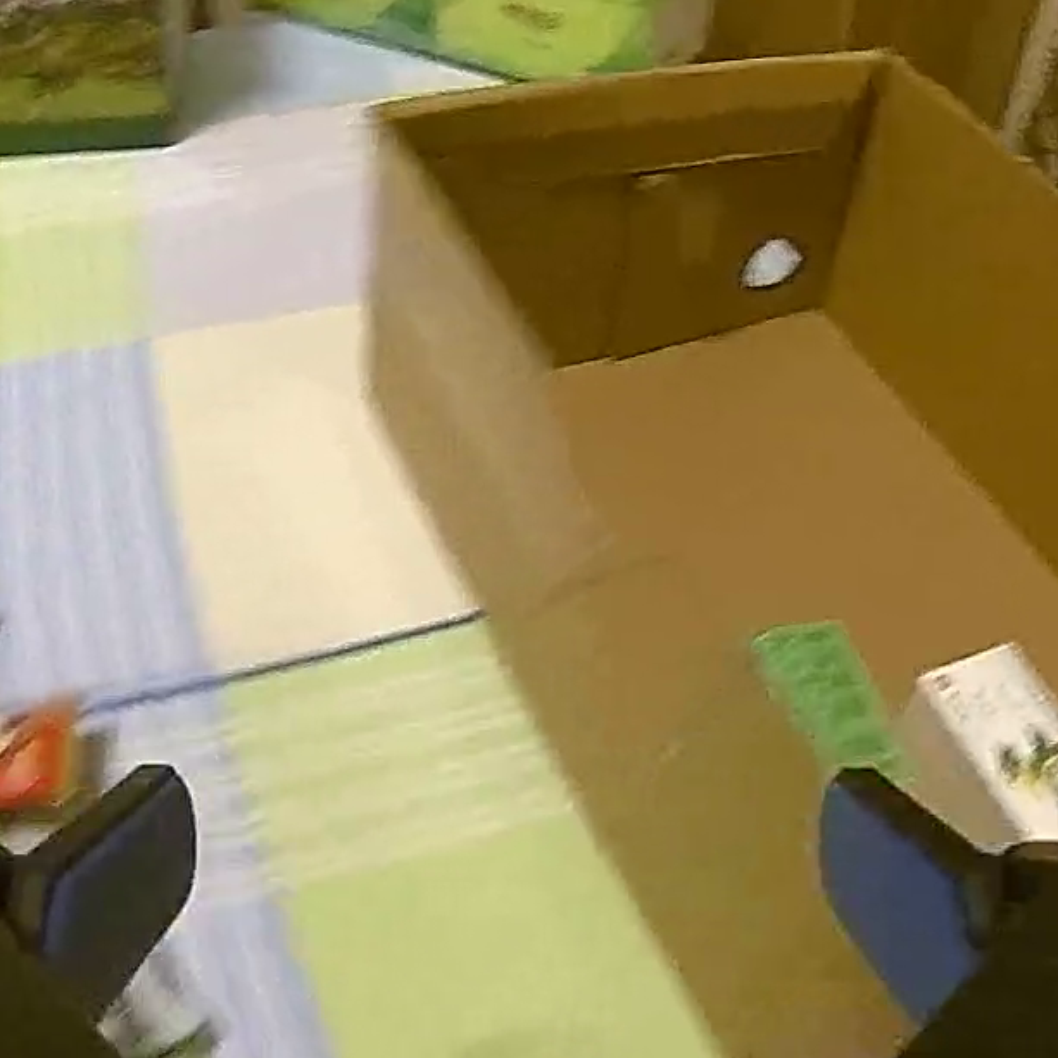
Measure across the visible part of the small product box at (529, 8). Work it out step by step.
Actual size ≈ 15.1 cm
Opposite edges: (434, 0), (707, 24)
Apparent size = √((707 − 434)² + (24 − 0)²) = 274 px
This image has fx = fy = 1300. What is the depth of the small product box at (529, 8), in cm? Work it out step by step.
Depth = focal length × actual size / apparent size = 1300 × 15.1 / 274 = 71.6 cm
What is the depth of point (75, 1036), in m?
0.073
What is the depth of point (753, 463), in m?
0.493
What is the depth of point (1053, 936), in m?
0.087
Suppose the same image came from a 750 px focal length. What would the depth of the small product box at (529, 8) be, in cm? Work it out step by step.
Depth = focal length × actual size / apparent size = 750 × 15.1 / 274 = 41.3 cm
